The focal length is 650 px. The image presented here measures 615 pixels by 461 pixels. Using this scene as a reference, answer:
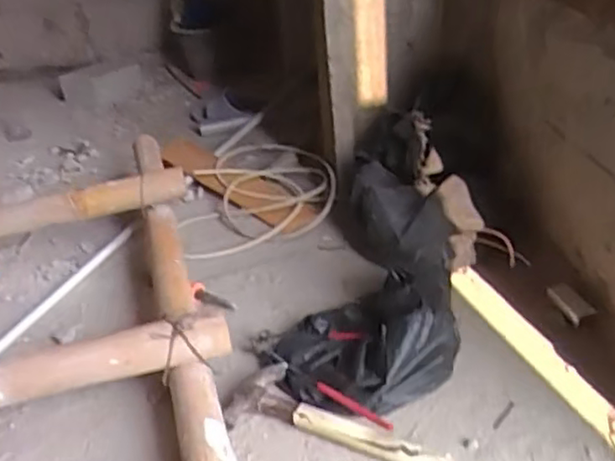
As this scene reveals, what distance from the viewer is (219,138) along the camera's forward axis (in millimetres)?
1550

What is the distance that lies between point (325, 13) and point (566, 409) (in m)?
0.655

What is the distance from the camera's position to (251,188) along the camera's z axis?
4.222 feet

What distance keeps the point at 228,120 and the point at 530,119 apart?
841mm

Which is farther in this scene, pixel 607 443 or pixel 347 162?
pixel 347 162

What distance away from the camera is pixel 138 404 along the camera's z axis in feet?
2.889

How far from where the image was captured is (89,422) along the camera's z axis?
0.848 metres

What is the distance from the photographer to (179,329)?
801 mm

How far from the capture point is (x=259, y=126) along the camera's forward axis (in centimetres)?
151.3

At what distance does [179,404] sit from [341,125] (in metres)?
0.602

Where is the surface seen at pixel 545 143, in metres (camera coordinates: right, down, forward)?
(0.339, -0.124, 0.926)

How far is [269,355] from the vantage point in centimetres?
88.9

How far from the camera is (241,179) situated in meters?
1.306

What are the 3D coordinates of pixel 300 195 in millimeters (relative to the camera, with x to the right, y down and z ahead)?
(-13, -65, 1216)

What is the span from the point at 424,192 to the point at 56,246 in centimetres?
71.1

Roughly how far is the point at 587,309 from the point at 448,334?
198mm

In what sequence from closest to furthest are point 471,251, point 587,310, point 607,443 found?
point 607,443, point 587,310, point 471,251

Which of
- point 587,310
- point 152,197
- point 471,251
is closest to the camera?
point 587,310

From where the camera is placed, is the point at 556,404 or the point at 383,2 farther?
the point at 383,2

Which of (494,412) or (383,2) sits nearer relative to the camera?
(494,412)

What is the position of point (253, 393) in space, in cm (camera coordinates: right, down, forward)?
(-6.8, 20.7, 82.8)

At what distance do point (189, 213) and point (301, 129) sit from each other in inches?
11.52

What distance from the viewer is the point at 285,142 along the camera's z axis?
1.420m
